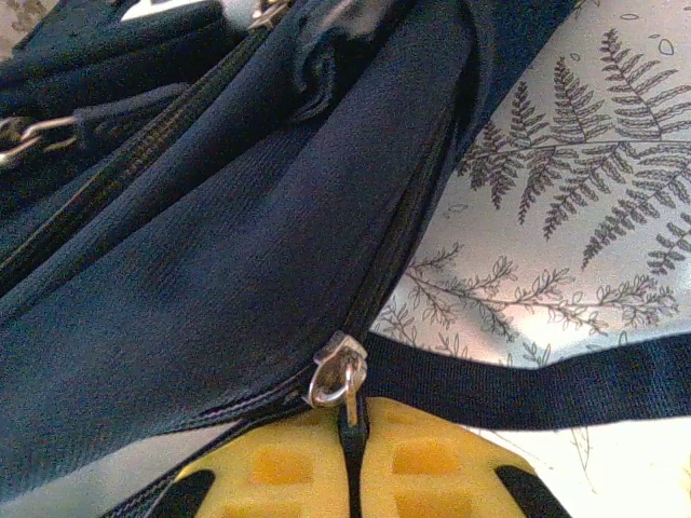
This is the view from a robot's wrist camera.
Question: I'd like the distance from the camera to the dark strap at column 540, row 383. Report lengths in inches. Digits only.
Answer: 6.2

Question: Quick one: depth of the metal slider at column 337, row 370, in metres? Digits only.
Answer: 0.084

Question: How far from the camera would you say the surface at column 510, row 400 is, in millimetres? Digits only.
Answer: 163

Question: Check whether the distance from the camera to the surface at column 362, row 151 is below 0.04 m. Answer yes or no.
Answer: no

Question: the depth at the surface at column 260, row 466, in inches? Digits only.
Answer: 2.8

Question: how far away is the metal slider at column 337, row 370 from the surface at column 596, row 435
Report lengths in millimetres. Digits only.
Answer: 113

